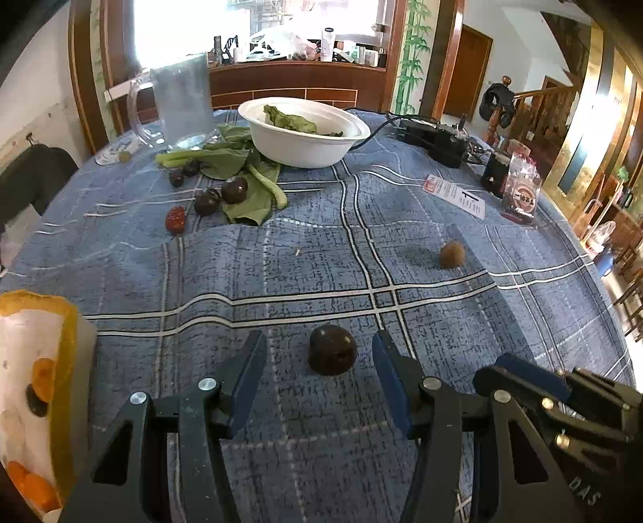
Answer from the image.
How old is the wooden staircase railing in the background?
The photo can't show how old the railing is.
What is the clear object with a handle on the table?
A clear jug or mug
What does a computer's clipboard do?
It temporarily holds copied or cut data so that it can be pasted somewhere else.
At what distance from the camera does the paper card at (454, 195) appear? A rough figure will do. Spell it out.
Twenty-six centimetres.
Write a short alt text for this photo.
Robot grippers reach over a cloth-covered table holding small round items, leafy greens, a bowl and a clear jug.
depth of the point at (520, 193)
A rough figure will do. Spell it out.
Twenty-four centimetres.
